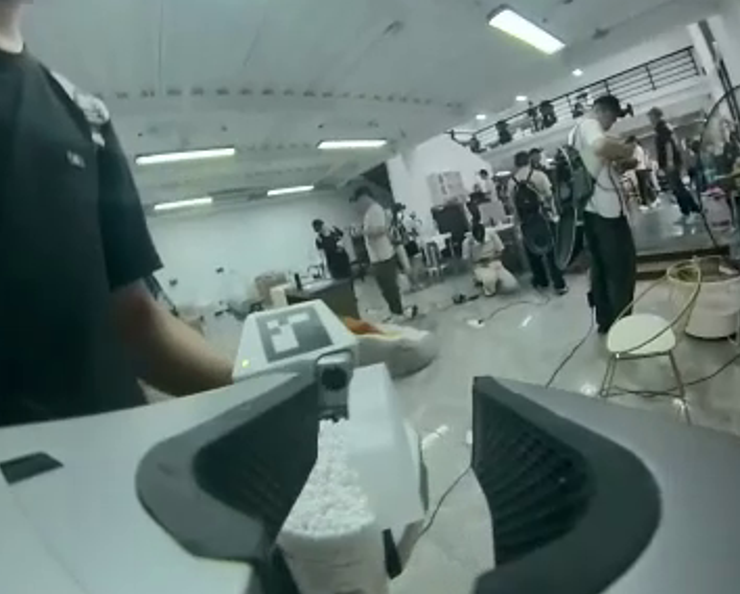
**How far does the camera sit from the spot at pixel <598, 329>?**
It's 2209 millimeters away.

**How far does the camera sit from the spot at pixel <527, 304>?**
It's 3370 millimeters away.

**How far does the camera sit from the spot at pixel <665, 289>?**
It's 2364 millimeters away.

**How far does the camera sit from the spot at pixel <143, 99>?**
It's 2345 millimeters away.

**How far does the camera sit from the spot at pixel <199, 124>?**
It's 3174 millimeters away.

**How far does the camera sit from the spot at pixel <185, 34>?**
It's 1678 millimeters away.

